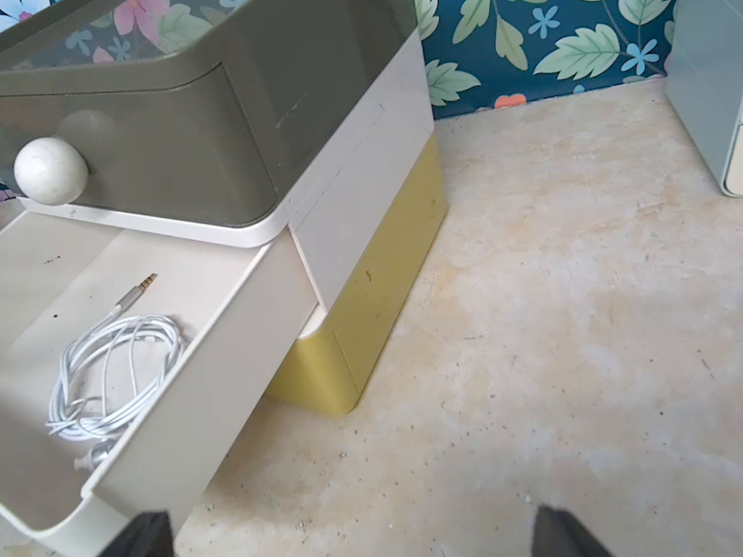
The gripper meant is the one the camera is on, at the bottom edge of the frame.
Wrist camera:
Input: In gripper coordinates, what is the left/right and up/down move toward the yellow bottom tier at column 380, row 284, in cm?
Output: 2.5 to the right, 6.8 down
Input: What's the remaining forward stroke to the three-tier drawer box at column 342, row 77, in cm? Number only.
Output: 19.8
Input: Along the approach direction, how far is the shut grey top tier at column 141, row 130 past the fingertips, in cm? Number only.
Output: 13.4
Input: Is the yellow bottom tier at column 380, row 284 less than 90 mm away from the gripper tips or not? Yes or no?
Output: no
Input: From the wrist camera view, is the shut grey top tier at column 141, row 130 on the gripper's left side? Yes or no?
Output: yes
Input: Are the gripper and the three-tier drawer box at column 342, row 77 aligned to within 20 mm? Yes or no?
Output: no
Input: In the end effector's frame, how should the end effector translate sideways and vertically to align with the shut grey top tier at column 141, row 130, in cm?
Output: 8.0 to the left, 4.2 up
